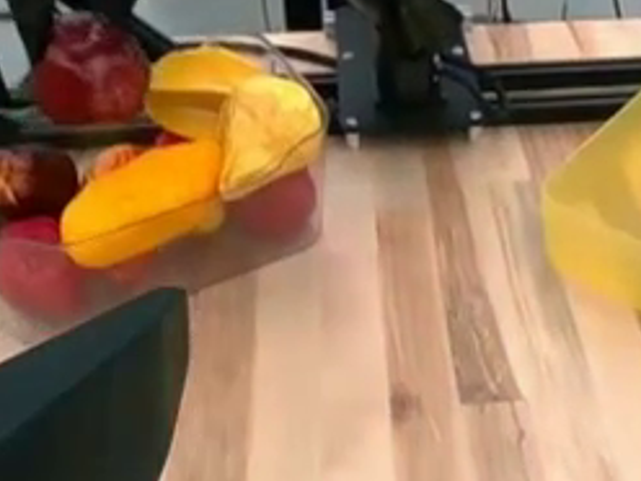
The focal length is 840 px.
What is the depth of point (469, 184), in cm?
69.7
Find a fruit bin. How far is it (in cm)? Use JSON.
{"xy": [91, 213], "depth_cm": 53.9}
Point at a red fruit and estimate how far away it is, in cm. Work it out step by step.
Position in the image: (34, 277)
Endpoints: (1, 294), (69, 256)
Apparent size = sqrt((69 - 1)^2 + (294 - 256)^2) = 78 px
True size ≈ 5.0 cm
Distance from the camera = focal length * true size / apparent size = 840 * 5.0 / 78 = 53.8 cm
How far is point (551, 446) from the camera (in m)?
0.51
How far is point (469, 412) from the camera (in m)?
0.53
